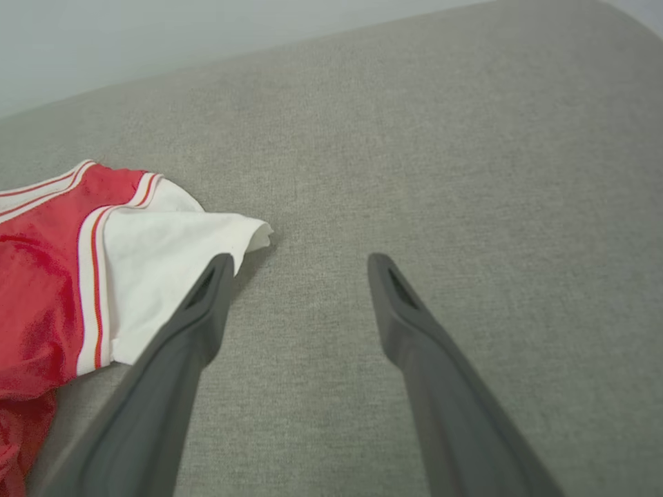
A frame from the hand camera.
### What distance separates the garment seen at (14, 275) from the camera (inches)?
Depth: 7.7 inches.

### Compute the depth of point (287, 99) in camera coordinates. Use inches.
11.5 inches, roughly.

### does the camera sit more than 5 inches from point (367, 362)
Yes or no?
Yes

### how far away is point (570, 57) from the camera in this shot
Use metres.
I'd estimate 0.285 metres.

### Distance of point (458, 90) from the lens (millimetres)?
Looks like 273 millimetres.

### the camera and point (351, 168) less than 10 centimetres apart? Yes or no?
No

